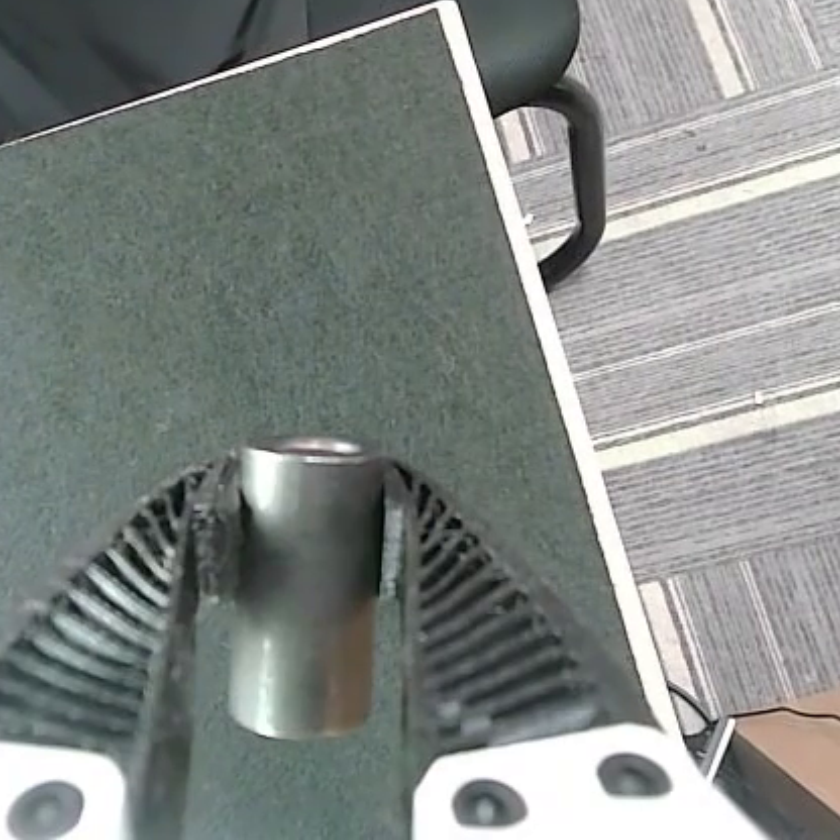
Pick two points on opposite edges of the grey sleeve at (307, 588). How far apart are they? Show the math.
Physical size: about 2.0 cm
Endpoints: (234, 582), (379, 595)
Size in pixels = sqrt((379 - 234)^2 + (595 - 582)^2) = 146 px
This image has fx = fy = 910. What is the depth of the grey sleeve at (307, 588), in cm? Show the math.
Distance from the camera = focal length * physical size / size in pixels = 910 * 2.0 / 146 = 12.5 cm
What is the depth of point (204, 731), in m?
0.255
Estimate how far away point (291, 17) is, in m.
0.634
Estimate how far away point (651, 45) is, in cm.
93.9
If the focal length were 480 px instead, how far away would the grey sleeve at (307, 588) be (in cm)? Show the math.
Distance from the camera = focal length * physical size / size in pixels = 480 * 2.0 / 146 = 6.6 cm
